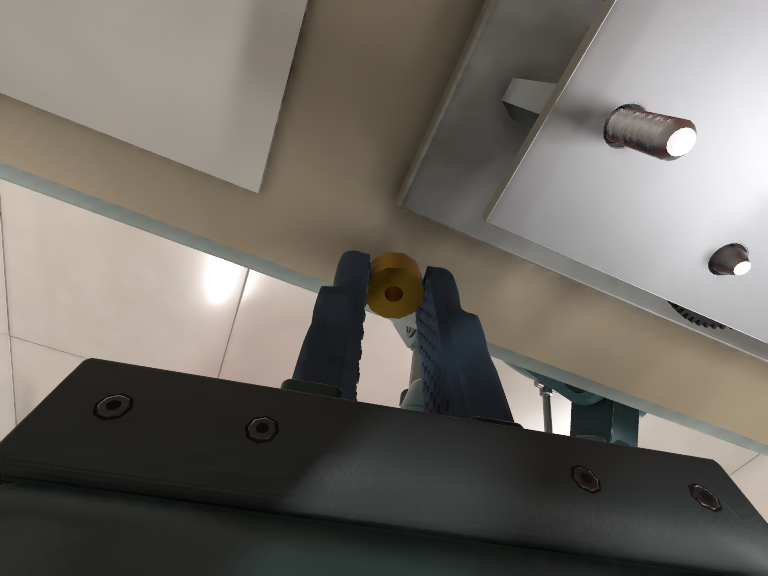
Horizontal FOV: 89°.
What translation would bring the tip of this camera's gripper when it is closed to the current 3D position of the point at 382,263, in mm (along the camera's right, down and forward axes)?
(-4, -6, -10)

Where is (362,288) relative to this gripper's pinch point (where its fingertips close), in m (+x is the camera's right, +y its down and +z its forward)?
(-0.010, 0.003, -0.029)

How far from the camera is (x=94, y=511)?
43 millimetres

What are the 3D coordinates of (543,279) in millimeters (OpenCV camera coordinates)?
(71, -4, 176)

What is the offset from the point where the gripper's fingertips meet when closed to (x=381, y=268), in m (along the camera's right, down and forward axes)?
(-0.005, -0.004, -0.013)

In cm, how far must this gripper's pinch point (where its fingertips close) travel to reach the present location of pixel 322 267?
3.9

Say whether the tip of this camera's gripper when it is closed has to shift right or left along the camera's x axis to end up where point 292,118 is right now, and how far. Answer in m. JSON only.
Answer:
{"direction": "left", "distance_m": 0.037}

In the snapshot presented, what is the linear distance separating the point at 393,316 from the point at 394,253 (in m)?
0.024

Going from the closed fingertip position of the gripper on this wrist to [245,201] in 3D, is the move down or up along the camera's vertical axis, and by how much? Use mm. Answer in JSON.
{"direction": "up", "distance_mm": 33}

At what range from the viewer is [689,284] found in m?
0.088

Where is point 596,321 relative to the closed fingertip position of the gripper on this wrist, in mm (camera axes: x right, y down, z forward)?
(97, 18, 34)

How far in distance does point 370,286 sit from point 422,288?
0.062ft

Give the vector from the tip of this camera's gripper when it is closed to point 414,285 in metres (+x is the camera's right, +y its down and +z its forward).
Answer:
(0.007, 0.002, -0.011)

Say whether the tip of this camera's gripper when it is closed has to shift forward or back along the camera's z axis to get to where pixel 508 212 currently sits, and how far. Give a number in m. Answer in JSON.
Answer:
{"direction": "back", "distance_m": 0.073}

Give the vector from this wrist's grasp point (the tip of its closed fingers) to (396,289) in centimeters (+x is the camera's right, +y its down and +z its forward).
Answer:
(0.1, 0.3, 0.0)

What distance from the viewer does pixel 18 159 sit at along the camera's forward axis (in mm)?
154

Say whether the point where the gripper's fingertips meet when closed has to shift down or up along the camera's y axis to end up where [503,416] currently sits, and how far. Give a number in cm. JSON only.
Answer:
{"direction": "down", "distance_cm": 3.1}

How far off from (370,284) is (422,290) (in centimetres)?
1.9

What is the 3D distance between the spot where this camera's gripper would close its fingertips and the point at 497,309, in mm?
60

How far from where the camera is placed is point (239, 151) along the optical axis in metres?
0.148
